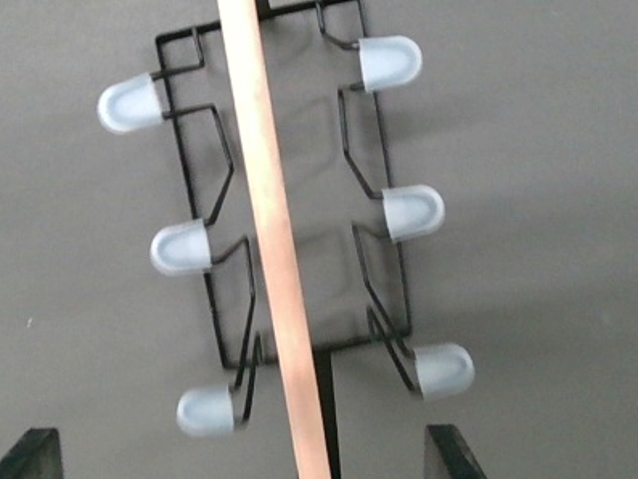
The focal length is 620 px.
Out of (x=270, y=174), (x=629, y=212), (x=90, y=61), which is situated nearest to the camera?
(x=270, y=174)

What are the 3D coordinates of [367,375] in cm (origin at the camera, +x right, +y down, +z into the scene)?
(3.3, 9.5, 43.8)

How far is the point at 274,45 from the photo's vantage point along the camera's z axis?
0.395 metres

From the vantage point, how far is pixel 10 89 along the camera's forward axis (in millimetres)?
393

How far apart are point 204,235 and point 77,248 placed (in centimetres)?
19.3

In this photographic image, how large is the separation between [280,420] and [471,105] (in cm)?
25.2

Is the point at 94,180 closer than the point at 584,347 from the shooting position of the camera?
Yes

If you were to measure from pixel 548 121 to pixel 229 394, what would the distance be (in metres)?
0.273

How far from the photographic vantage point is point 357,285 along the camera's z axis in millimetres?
426

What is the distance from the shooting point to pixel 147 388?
43.5 cm

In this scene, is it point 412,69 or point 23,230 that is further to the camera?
point 23,230

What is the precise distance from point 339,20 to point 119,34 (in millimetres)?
141

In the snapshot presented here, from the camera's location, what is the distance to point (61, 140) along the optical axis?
40.1cm

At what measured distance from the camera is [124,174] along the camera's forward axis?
0.407 m

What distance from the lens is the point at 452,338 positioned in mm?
435

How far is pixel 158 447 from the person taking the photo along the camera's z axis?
44.4 cm

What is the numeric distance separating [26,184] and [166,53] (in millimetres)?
128

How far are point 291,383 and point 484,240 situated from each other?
0.213 m

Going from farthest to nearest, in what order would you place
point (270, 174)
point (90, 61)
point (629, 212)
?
point (629, 212) → point (90, 61) → point (270, 174)

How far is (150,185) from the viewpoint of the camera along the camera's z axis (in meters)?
0.409

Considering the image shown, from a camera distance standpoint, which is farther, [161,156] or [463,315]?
[463,315]

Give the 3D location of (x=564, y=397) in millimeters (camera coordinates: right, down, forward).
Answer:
(172, 111, 446)

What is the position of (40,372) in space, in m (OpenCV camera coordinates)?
(-0.197, 0.094, 0.430)
